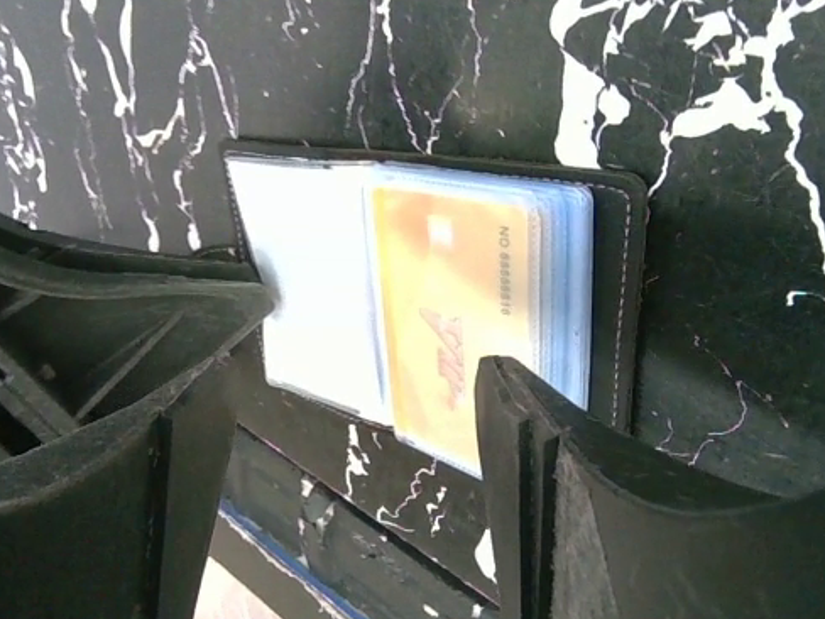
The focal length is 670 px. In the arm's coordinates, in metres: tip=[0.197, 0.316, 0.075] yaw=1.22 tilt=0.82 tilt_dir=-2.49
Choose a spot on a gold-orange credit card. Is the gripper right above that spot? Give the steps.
Gold-orange credit card: pixel (455, 259)
Where the gripper would land: (479, 292)
Offset right in the picture: about -0.008 m
Offset up in the picture: about 0.008 m
Picture right, in the arm's axes = (cos(yaw), sin(yaw)) = (cos(1.22), sin(1.22)) = (0.344, 0.939)
Picture up, in the arm's axes = (-sin(yaw), cos(yaw)) = (-0.939, 0.344)
Move = offset right * picture right + offset up * picture up = -0.008 * (0.344, 0.939) + 0.008 * (-0.939, 0.344) = (-0.010, -0.005) m
New position = tip + move = (0.197, 0.316) + (-0.010, -0.005) = (0.187, 0.311) m
Length of the move = sqrt((-0.010)^2 + (-0.005)^2) = 0.011 m
Lined up (within 0.02 m)? 0.011 < 0.02, so yes
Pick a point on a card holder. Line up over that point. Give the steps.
Card holder: pixel (617, 191)
Where the gripper would land: (479, 292)
Offset right in the picture: about 0.030 m
Offset up in the picture: about 0.034 m
Picture right, in the arm's axes = (cos(yaw), sin(yaw)) = (cos(1.22), sin(1.22)) = (0.344, 0.939)
Picture up, in the arm's axes = (-sin(yaw), cos(yaw)) = (-0.939, 0.344)
Move = offset right * picture right + offset up * picture up = 0.030 * (0.344, 0.939) + 0.034 * (-0.939, 0.344) = (-0.022, 0.040) m
New position = tip + move = (0.197, 0.316) + (-0.022, 0.040) = (0.175, 0.356) m
Length of the move = sqrt((-0.022)^2 + 0.040^2) = 0.046 m
Lined up before the move (within 0.02 m)? 0.046 >= 0.02, so no
